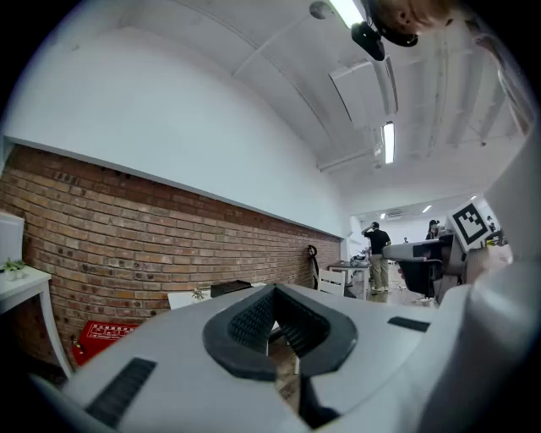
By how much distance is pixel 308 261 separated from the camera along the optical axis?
1.916 m

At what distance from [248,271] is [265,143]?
4.558 ft

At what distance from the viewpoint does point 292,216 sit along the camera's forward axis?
1.518 meters

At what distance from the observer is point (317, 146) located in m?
2.484

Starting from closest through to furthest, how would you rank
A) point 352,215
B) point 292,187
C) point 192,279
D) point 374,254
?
point 192,279 → point 292,187 → point 374,254 → point 352,215

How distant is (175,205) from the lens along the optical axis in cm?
74.5

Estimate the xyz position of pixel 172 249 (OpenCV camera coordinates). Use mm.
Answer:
(-637, 209, 689)

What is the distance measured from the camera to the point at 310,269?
6.285 feet

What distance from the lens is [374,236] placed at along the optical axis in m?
2.764

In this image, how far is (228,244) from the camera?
1.002 m

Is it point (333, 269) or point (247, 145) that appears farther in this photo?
point (333, 269)

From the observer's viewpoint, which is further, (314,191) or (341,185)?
(341,185)

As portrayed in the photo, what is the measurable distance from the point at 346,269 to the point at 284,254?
1618 mm

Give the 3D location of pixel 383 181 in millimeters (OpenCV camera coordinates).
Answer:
(3217, -1046, 2914)

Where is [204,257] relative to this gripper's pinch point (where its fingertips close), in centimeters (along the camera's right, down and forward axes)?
(-49.0, 23.6, 72.9)

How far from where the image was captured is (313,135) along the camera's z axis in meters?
2.206

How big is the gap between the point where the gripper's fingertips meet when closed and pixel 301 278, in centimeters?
181.6

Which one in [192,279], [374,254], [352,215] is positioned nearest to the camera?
[192,279]

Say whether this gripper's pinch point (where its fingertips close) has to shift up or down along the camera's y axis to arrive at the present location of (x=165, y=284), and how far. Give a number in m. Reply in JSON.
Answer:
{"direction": "down", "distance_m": 0.366}

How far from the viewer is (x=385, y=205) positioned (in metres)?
2.857

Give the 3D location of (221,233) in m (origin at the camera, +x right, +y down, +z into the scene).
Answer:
(-0.403, 0.130, 0.970)

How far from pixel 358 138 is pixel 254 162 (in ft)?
8.126

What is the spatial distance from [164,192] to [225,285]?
0.747 m

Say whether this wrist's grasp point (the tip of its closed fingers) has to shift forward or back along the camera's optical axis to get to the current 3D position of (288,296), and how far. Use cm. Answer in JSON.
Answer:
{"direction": "back", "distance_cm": 2.2}

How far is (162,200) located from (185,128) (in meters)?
0.544

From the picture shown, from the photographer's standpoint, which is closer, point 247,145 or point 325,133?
point 247,145

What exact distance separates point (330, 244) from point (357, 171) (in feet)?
7.548
